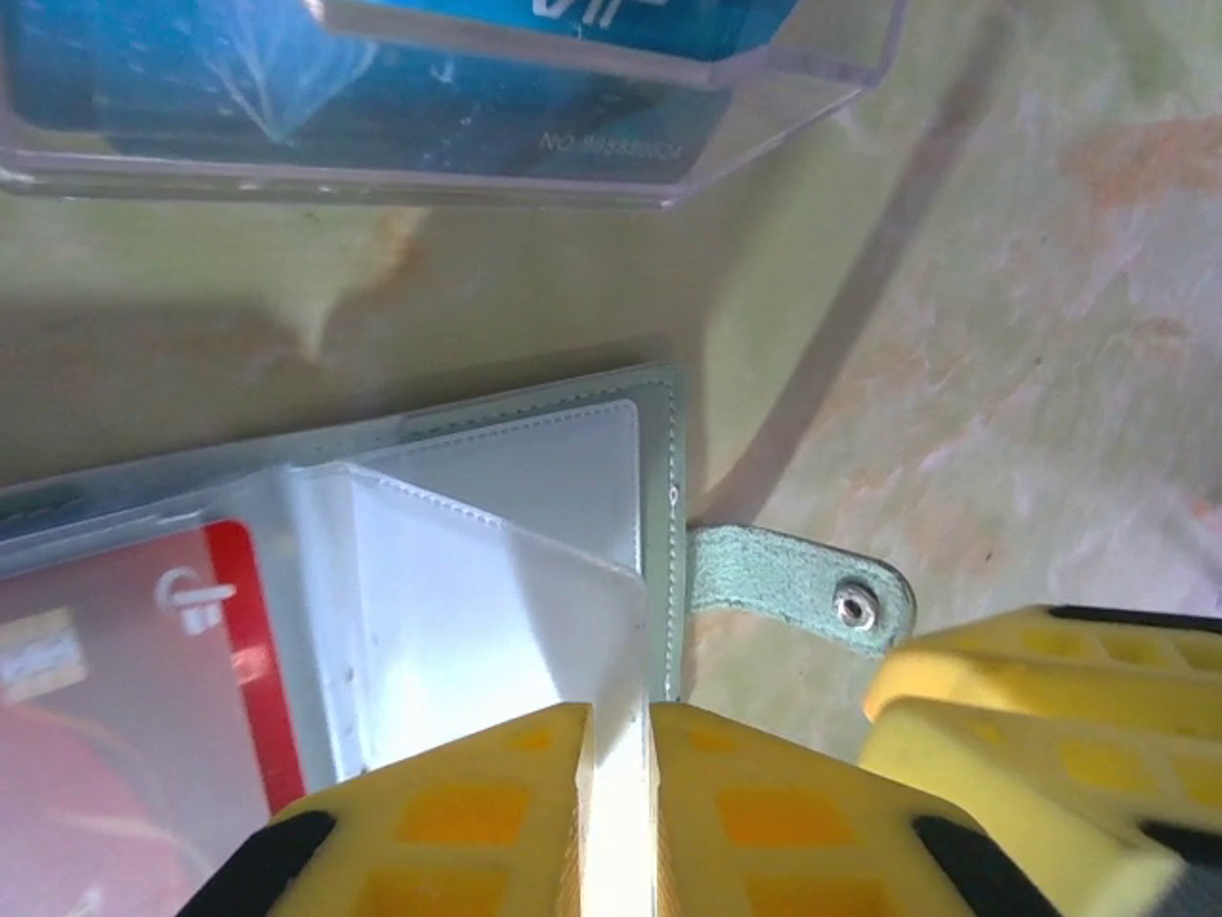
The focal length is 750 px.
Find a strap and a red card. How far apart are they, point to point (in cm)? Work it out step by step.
Strap: pixel (846, 597), depth: about 15.6 cm
Red card: pixel (149, 753), depth: about 10.5 cm
Offset across the image: about 11.5 cm
Depth offset = 15.6 - 10.5 = 5.1 cm
Straight-line distance = sqrt(offset across the image^2 + depth offset^2) = sqrt(11.5^2 + 5.1^2) = 12.6 cm
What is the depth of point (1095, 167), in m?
0.241
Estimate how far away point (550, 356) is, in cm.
13.8
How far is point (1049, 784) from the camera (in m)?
0.094
